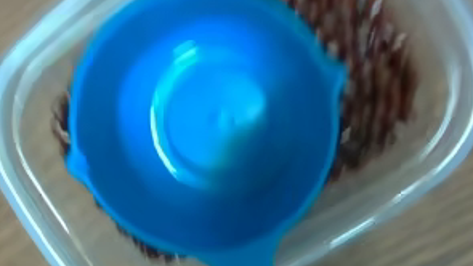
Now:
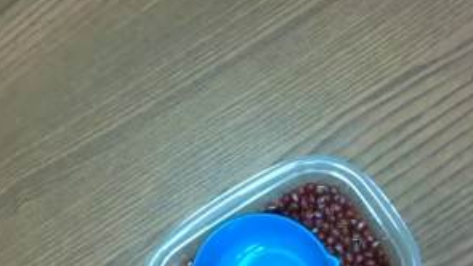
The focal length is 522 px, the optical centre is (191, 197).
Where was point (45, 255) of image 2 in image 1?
out of view
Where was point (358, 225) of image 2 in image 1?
[371, 4]
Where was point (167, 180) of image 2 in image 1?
out of view
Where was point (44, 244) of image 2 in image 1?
out of view
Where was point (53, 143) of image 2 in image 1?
out of view
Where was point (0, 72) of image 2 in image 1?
out of view
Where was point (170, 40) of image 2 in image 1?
out of view
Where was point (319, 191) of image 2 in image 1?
out of view
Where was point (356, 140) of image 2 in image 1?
out of view
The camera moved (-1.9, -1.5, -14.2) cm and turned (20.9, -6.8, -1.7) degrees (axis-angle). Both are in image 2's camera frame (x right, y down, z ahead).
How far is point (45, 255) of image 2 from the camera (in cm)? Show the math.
Same point in image 1: out of view, so can't triangulate
Estimated depth ≈ 42.1 cm
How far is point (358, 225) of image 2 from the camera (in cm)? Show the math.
Same point in image 1: (371, 4)
Lens distortion: small
Without the rotation = (371, 4) rotated by (-20.9, 6.8, 1.7) degrees = (433, 205)
Disparity in x = 433 − 358 = 75 px
Pixels from centre = 433 − 191 = 242 px
Depth = (focal length × move right − pixels from centre × move ahead) ÷ disparity = (522 × (-1.9) − 242 × (-14.2)) ÷ 75 = (-991.8 − (-3436.4)) ÷ 75 = 2444.6 ÷ 75 = 32.6 cm
